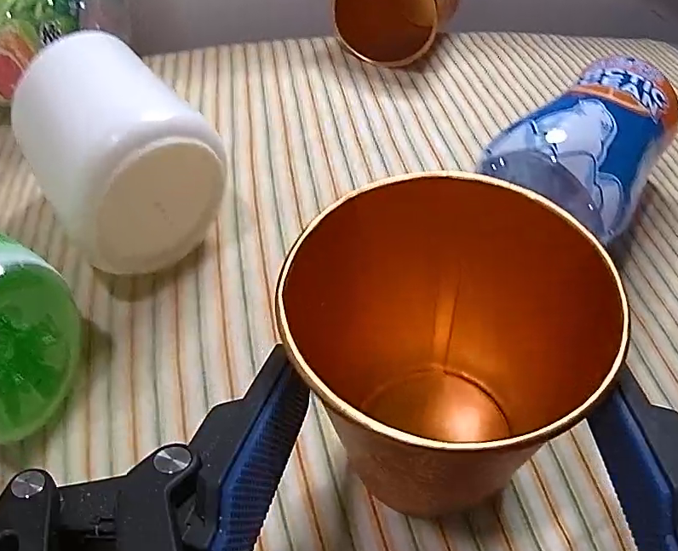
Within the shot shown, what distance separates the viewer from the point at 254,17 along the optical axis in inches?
14.39

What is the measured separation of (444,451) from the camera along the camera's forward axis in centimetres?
8.2

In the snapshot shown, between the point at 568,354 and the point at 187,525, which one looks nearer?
the point at 187,525

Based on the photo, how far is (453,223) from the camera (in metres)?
0.13

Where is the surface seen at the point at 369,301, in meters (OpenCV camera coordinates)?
(0.008, 0.007, 0.139)

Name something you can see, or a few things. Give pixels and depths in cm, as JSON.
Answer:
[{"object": "blue-and-orange bottle", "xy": [589, 140], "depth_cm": 17.4}, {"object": "orange metal cup", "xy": [451, 341], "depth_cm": 15.6}, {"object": "white jar", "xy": [122, 149], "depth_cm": 16.2}]

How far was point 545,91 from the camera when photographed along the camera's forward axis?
1.045ft

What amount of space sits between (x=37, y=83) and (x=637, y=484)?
0.24 metres

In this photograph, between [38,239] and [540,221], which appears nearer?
[540,221]

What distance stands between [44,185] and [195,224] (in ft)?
0.22

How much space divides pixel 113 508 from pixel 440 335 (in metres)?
0.11

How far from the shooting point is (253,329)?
0.647ft

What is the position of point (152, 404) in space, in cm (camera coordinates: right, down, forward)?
(-6.7, 4.6, 17.5)

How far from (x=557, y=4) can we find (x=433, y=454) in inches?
18.13

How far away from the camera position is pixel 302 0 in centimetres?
36.4

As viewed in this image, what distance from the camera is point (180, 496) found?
0.257 ft

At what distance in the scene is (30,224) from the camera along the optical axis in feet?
0.75

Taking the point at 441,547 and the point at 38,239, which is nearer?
the point at 441,547
